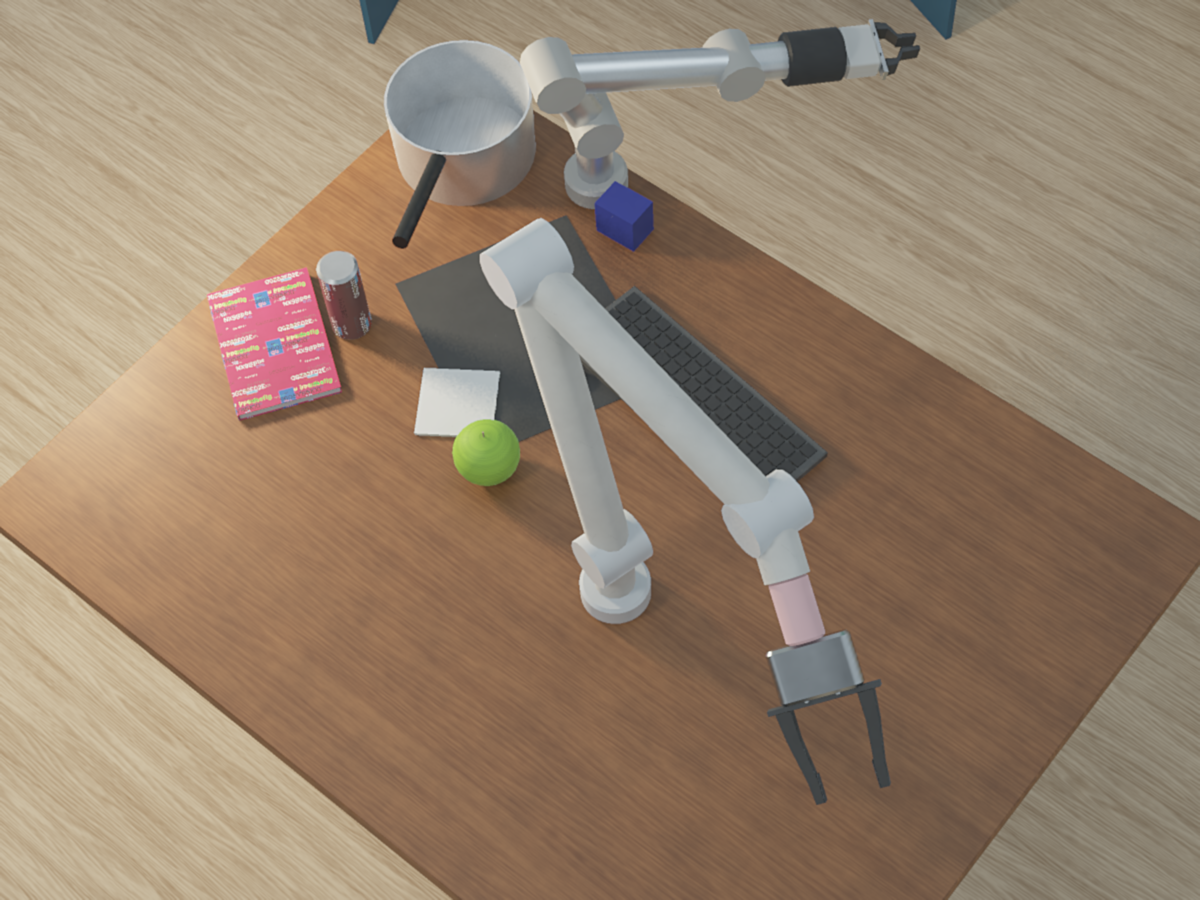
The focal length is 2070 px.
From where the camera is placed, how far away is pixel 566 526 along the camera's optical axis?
2584 mm

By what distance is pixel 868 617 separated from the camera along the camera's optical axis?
98.47 inches

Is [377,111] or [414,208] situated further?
[377,111]

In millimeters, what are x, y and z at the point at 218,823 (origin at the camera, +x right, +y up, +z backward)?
(-610, -598, -3314)

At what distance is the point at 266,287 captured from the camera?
2777mm

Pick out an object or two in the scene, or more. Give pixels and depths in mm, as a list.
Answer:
- can [344, 295]: 2653 mm
- block [624, 216]: 2752 mm

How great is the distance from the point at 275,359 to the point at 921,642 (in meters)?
0.91

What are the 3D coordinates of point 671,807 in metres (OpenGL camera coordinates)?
(0.082, -0.412, -2.388)

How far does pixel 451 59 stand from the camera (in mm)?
2877

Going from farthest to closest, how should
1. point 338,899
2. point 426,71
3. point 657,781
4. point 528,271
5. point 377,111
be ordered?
point 377,111 → point 338,899 → point 426,71 → point 657,781 → point 528,271

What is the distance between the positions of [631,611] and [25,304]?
1.82m

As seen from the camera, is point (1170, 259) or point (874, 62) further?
point (1170, 259)

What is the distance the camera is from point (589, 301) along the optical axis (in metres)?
2.10

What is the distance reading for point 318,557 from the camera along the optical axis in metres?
2.58

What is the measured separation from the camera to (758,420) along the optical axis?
263.0 centimetres

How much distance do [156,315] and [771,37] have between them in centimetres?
132.2

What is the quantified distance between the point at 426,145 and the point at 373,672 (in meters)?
0.81

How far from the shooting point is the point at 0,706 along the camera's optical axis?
343.8 cm
